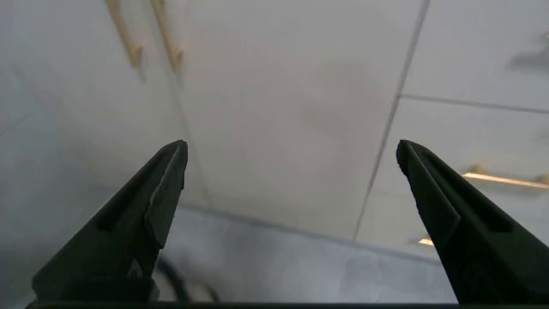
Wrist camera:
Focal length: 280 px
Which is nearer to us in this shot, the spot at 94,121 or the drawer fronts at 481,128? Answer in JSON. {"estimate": "drawer fronts at 481,128"}
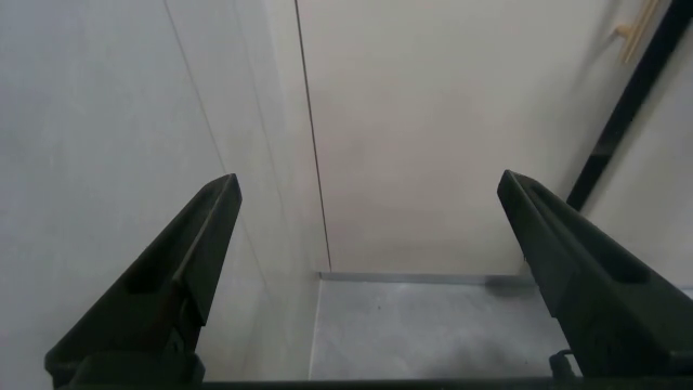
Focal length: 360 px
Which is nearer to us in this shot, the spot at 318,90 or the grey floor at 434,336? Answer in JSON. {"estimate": "spot at 318,90"}
